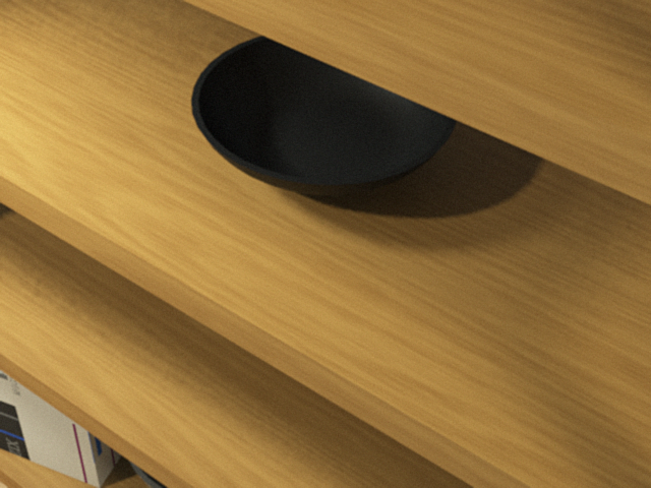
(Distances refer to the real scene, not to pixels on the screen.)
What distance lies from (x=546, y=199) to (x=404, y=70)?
0.181 metres

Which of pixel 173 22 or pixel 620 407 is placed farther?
pixel 173 22

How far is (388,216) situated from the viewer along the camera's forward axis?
1.350 feet

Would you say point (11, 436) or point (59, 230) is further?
point (11, 436)

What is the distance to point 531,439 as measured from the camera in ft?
1.097

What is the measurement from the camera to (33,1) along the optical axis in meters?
0.521

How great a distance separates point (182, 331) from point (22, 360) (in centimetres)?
8.3

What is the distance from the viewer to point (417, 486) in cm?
48.1

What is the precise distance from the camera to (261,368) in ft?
1.738

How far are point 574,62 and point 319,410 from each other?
0.300 meters

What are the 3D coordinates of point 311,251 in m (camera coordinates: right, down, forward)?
(-0.005, 0.003, 0.395)

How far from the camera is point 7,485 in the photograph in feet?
2.129

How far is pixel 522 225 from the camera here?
41.0 centimetres

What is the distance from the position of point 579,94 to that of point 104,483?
0.481 m

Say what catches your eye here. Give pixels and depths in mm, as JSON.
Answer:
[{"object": "bowl", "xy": [310, 122], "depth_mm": 448}]

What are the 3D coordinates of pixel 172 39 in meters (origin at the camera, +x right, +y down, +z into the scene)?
(-0.075, -0.100, 0.500)

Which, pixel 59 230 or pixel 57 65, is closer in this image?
pixel 59 230

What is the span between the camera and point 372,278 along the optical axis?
386 mm
